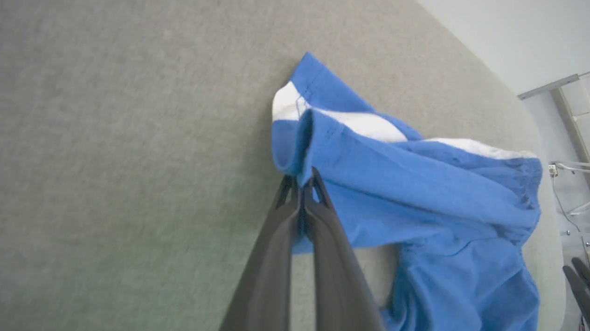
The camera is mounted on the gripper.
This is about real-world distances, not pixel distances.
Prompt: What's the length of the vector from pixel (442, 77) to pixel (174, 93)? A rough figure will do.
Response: About 28cm.

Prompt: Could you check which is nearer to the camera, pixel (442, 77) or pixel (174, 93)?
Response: Pixel (174, 93).

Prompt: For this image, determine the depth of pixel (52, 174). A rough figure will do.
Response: About 9cm.

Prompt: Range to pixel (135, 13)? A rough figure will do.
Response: About 11cm.

